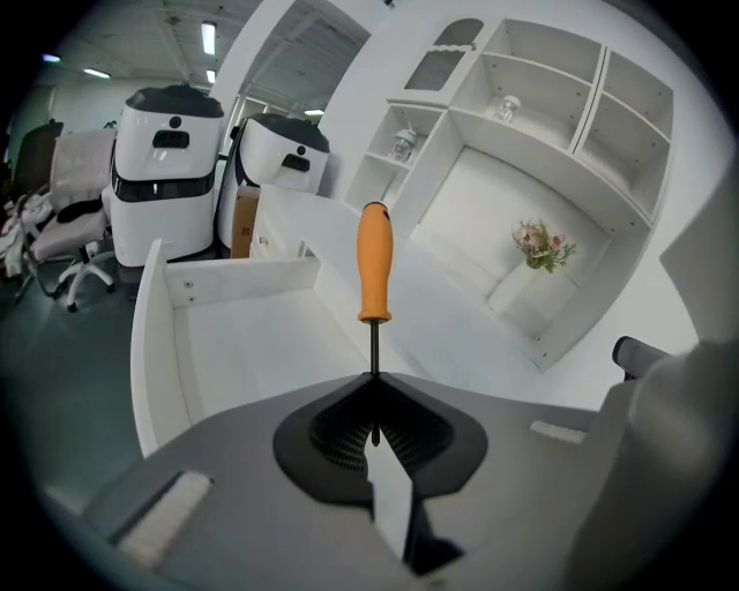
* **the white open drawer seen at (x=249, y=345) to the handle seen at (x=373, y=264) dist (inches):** 9.8
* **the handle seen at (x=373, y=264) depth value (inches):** 4.6
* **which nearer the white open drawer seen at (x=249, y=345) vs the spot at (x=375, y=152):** white open drawer seen at (x=249, y=345)
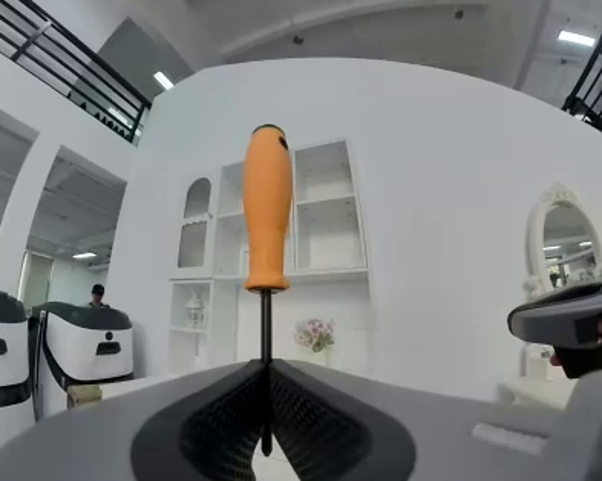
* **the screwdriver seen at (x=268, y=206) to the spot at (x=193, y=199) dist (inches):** 48.3
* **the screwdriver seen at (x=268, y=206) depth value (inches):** 4.6
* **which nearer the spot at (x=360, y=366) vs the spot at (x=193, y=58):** spot at (x=360, y=366)
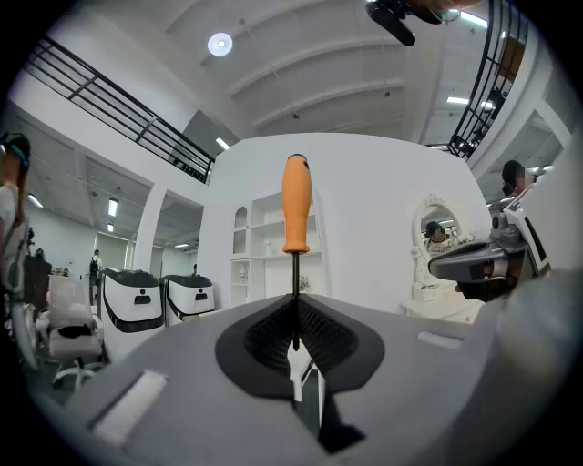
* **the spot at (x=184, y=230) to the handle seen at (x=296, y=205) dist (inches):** 197.0
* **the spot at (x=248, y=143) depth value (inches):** 89.8
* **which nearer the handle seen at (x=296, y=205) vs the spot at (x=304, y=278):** handle seen at (x=296, y=205)
